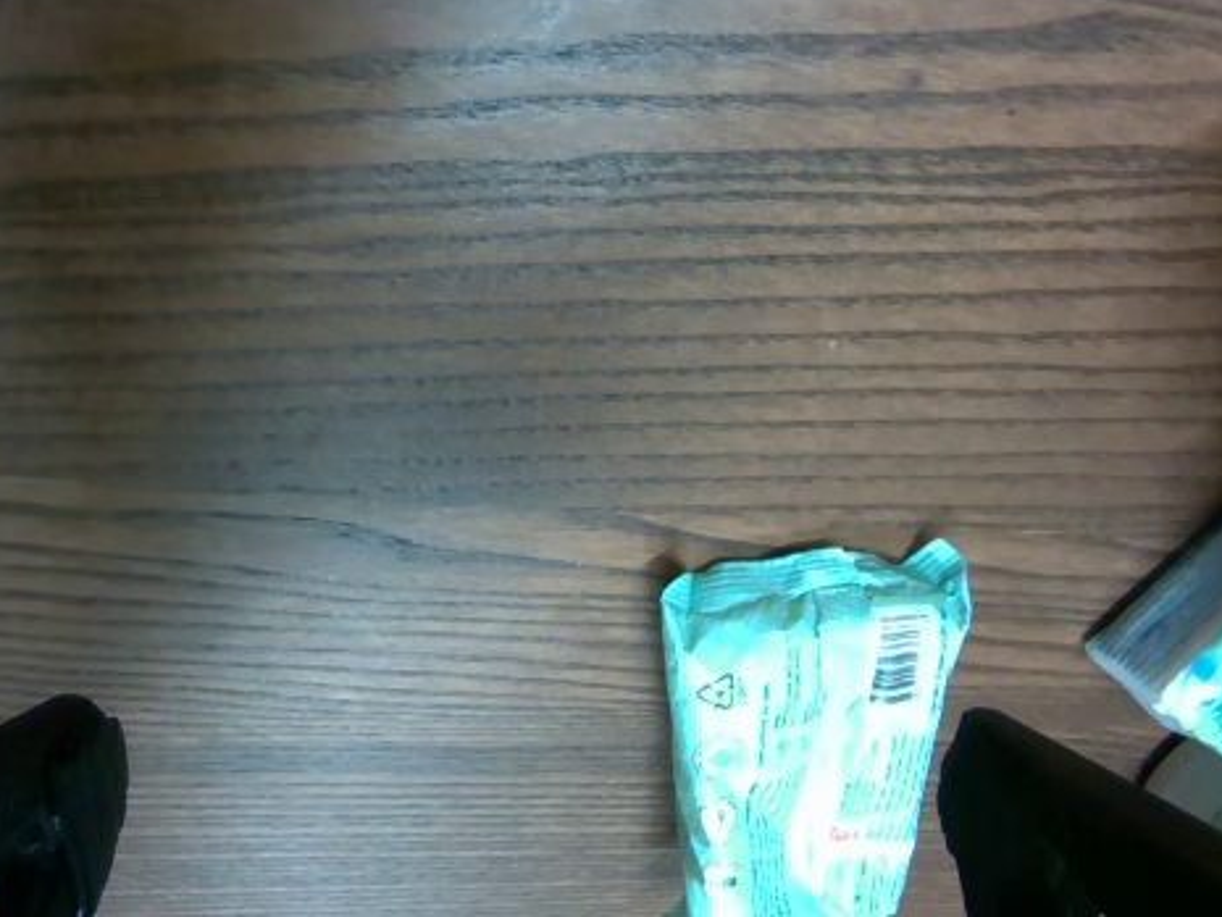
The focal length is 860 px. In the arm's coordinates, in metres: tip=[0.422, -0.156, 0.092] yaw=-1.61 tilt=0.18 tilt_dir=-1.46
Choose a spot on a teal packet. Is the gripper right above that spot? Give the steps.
Teal packet: pixel (813, 637)
Where the gripper would land: (437, 416)
Gap right in the image: about 0.085 m
Gap up in the image: about -0.054 m
Image right, in the arm's axes = (cos(yaw), sin(yaw)) = (cos(-1.61), sin(-1.61)) = (-0.039, -0.999)
Image up, in the arm's axes = (-sin(yaw), cos(yaw)) = (0.999, -0.039)
Move = gap right * image right + gap up * image up = 0.085 * (-0.039, -0.999) + (-0.054) * (0.999, -0.039) = (-0.057, -0.083) m
Goal = tip + move = (0.422, -0.156) + (-0.057, -0.083) = (0.365, -0.239) m
Length of the move = sqrt((-0.057)^2 + (-0.083)^2) = 0.101 m
Lined up (within 0.02 m)? 0.101 >= 0.02, so no
